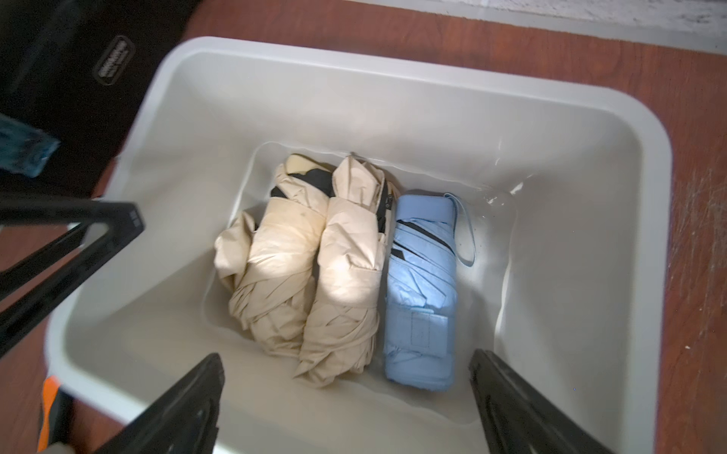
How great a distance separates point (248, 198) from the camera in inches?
10.34

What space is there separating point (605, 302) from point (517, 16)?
0.334m

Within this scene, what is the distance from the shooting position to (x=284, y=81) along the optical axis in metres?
0.174

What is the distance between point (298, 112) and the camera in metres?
0.202

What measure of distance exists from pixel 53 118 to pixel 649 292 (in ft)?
1.665

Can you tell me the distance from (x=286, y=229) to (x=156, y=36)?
33.2 centimetres

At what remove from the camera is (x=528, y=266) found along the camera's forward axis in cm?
19.2

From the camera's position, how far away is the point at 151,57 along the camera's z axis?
34.6 cm

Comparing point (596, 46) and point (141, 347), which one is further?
point (596, 46)

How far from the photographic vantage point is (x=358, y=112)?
0.184 m

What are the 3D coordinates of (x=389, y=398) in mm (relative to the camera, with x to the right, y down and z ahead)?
(29, 130, 204)

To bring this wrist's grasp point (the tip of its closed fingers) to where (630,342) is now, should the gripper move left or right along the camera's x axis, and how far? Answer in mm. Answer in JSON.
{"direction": "right", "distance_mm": 116}

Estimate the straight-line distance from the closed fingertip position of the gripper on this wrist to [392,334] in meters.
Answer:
0.129

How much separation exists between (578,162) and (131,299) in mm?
303

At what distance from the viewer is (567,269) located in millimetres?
152

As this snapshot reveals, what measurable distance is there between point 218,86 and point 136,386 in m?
0.190

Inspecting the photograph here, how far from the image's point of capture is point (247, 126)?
0.233 meters

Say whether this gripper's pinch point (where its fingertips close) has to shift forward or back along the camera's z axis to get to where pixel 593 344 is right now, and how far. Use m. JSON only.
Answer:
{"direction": "forward", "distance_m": 0.028}

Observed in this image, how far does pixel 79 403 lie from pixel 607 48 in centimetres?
69.7

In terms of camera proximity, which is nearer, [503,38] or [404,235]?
[404,235]

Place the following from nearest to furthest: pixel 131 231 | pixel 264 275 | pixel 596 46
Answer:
pixel 131 231 → pixel 264 275 → pixel 596 46

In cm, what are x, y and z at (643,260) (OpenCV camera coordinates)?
(12.7, 1.5, 11.1)

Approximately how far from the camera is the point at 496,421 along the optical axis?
0.085m

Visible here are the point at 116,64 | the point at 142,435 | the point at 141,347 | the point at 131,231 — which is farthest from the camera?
the point at 116,64

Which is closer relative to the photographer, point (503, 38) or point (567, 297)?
point (567, 297)

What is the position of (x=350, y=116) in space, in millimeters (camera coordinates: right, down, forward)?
(-2, -75, 190)

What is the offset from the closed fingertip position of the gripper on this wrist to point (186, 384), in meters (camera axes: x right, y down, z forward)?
(-0.052, -0.005, -0.017)
